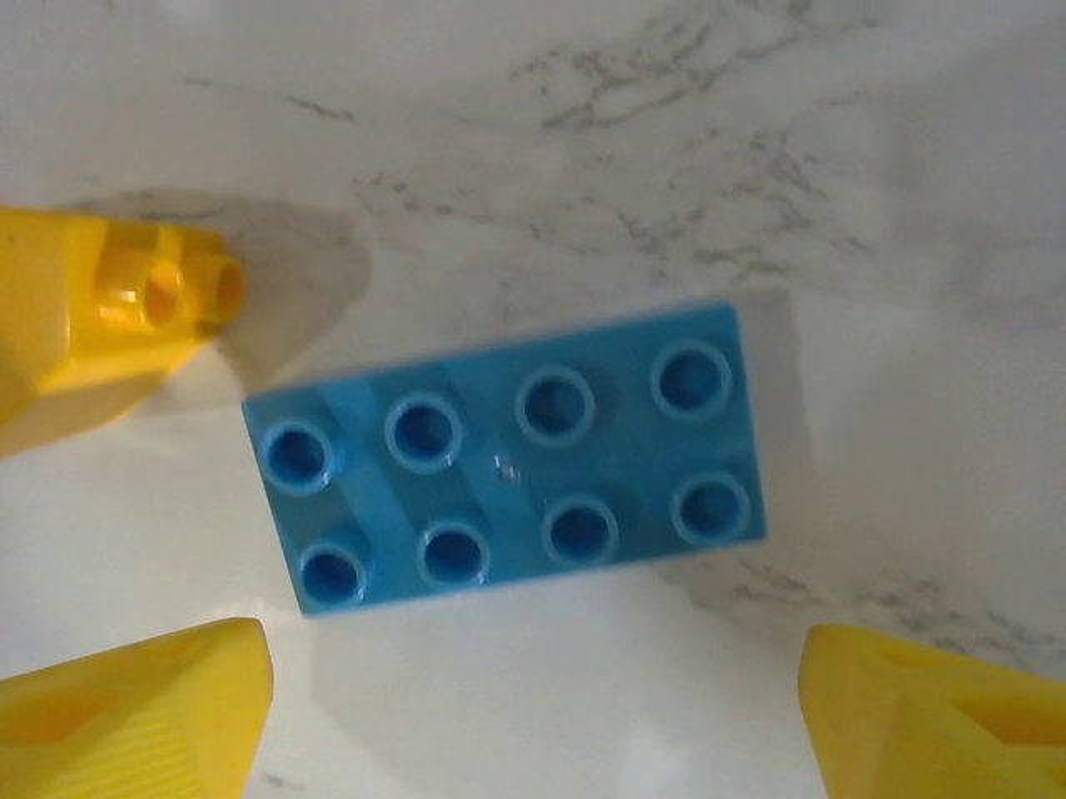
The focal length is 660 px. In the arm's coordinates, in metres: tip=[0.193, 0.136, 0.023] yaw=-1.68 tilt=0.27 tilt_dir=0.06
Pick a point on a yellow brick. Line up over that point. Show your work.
Yellow brick: pixel (100, 325)
Going straight down, the gripper lands at: (541, 609)
Error right in the image ≈ -0.048 m
Error up in the image ≈ 0.047 m
Image right, in the arm's axes = (cos(yaw), sin(yaw)) = (cos(-1.68), sin(-1.68)) = (-0.109, -0.994)
Image up, in the arm's axes = (-sin(yaw), cos(yaw)) = (0.994, -0.109)
Move = error right × image right + error up × image up = -0.048 × (-0.109, -0.994) + 0.047 × (0.994, -0.109) = (0.052, 0.043) m
Target = tip + move = (0.193, 0.136) + (0.052, 0.043) = (0.245, 0.179) m
Length of the move = √(0.052² + 0.043²) = 0.067 m
Lined up before moving (within 0.02 m)? 0.067 ≥ 0.02, so no
